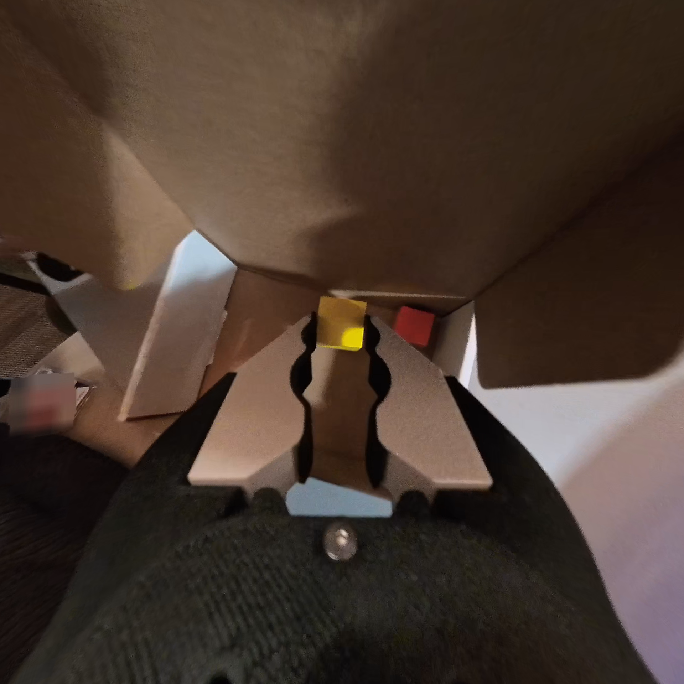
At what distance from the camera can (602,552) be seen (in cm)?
17.2

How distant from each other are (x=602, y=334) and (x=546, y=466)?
0.519 ft

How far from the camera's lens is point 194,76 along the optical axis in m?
0.063

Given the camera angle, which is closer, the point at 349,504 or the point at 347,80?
the point at 347,80

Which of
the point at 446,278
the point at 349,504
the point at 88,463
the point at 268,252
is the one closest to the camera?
the point at 446,278

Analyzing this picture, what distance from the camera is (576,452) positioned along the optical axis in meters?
0.179

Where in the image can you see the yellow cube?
[341, 325]

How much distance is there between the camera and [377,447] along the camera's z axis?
0.240 feet

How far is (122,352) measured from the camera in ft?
0.644

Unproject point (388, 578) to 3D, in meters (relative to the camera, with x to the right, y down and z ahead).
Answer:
(0.007, 0.037, 0.045)

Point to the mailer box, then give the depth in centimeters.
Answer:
[370,129], 6.4 centimeters

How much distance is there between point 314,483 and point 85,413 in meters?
0.240

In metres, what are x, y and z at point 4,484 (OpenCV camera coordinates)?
(-0.238, 0.101, 0.203)

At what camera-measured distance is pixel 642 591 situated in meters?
0.169

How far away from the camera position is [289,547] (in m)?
0.049

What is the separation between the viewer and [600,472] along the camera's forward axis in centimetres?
17.7

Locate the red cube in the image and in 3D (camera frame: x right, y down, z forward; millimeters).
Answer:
[414,325], at (43, -10, 170)

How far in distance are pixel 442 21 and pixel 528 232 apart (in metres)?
0.057

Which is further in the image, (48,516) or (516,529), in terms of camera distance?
(48,516)
